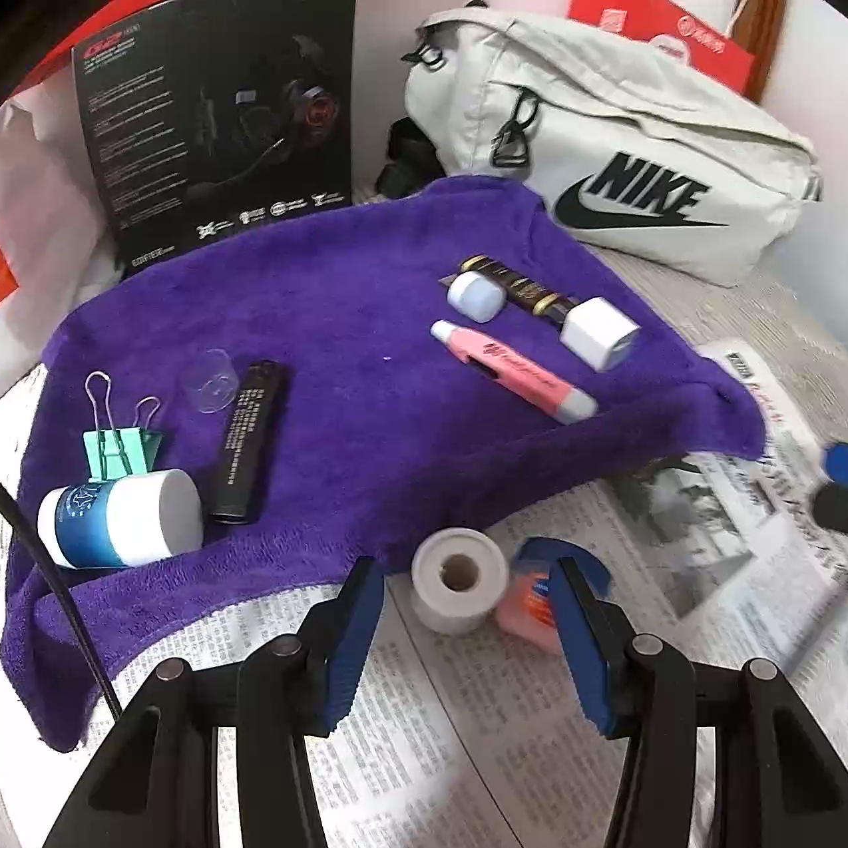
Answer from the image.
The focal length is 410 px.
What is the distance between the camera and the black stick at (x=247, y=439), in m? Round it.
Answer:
In camera coordinates, the black stick at (x=247, y=439) has a depth of 0.15 m.
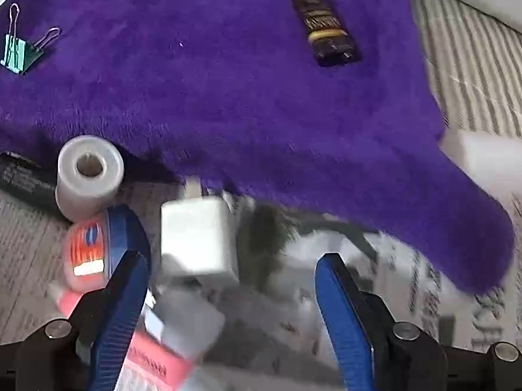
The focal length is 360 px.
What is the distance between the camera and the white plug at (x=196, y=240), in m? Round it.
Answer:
In camera coordinates, the white plug at (x=196, y=240) has a depth of 0.13 m.
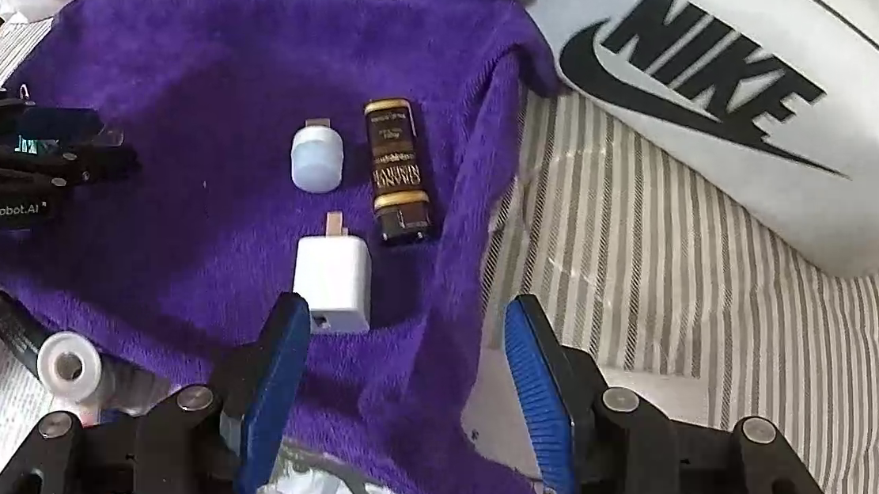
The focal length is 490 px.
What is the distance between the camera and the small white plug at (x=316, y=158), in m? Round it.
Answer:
In camera coordinates, the small white plug at (x=316, y=158) has a depth of 0.21 m.
